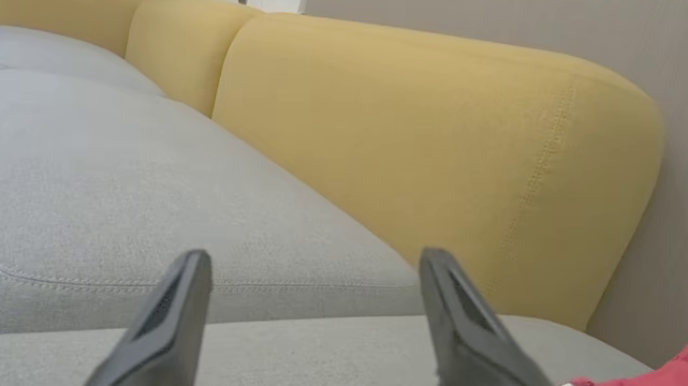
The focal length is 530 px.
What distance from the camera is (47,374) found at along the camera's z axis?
262 mm

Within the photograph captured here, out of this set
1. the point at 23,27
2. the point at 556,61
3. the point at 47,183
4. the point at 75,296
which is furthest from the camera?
the point at 23,27

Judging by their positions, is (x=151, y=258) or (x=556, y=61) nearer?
(x=151, y=258)

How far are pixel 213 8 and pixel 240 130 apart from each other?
0.587 m

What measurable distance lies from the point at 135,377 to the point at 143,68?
2.292m

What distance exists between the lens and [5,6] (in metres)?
2.230

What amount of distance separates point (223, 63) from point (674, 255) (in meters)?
1.238

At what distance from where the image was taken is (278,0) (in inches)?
76.97

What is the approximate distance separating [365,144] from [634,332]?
538mm

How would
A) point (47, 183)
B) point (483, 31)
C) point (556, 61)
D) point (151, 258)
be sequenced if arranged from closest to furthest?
point (151, 258), point (47, 183), point (556, 61), point (483, 31)

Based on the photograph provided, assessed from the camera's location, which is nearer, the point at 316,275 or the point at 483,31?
the point at 316,275

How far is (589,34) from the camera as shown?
0.988m

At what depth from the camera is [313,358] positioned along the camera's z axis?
353 millimetres

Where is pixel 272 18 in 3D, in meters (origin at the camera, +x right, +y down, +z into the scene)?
(-0.194, -0.468, 1.428)

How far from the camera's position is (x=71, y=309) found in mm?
430

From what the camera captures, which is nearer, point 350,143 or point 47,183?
point 47,183

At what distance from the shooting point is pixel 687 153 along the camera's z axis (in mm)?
828

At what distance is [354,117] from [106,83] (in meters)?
0.808

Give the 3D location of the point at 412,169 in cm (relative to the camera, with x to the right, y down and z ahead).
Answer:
(10.8, -3.6, 84.0)

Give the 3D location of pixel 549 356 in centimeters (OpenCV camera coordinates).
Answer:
(19.2, 15.4, 49.2)

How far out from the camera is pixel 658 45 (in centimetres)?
88.7

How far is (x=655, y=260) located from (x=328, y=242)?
539mm

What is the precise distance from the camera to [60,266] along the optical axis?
1.453 ft
